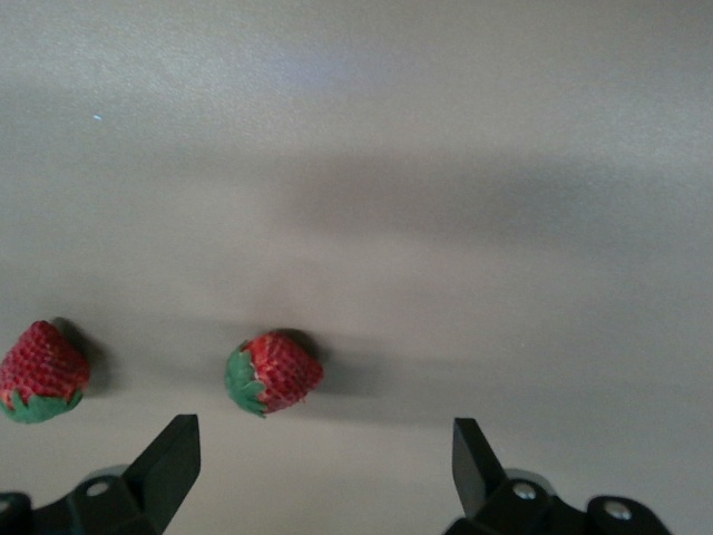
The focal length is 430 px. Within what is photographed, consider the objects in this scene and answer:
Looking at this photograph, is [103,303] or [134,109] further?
[103,303]

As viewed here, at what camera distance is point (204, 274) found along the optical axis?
0.18 meters

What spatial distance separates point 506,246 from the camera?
174 mm

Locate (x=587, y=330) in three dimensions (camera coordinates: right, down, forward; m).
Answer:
(0.099, 0.026, 0.185)

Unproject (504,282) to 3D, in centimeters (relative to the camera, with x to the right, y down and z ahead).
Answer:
(6.0, 0.6, 17.9)

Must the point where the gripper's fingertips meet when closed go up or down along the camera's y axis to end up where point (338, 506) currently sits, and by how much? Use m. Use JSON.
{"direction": "down", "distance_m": 0.060}

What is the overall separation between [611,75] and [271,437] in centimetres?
20.6

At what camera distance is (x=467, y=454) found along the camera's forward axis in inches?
5.02

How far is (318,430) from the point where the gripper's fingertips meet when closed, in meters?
0.04

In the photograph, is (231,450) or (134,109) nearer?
(134,109)

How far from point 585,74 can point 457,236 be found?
74 millimetres

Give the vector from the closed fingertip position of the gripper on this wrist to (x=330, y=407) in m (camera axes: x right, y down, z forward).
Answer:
(-0.002, 0.004, 0.034)

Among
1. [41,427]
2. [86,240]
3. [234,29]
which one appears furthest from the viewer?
[41,427]

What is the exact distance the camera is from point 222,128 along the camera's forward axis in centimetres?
16.0

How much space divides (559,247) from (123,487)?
0.17 metres

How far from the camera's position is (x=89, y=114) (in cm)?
15.9

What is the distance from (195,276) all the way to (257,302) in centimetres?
2.8

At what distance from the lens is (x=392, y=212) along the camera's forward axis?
0.17 meters

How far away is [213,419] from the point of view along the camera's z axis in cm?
20.0

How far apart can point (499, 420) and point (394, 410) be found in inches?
1.94

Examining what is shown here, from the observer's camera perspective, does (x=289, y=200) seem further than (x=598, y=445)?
No

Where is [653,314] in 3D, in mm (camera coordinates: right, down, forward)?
(126, 20, 183)

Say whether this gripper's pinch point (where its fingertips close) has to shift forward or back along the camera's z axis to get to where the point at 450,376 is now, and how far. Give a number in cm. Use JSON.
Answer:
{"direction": "forward", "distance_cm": 2.8}

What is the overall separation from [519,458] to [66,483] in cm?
22.2

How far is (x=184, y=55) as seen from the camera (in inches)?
6.01

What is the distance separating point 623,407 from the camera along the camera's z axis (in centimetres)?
19.7

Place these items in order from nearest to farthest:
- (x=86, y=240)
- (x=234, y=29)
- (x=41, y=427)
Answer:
(x=234, y=29) < (x=86, y=240) < (x=41, y=427)
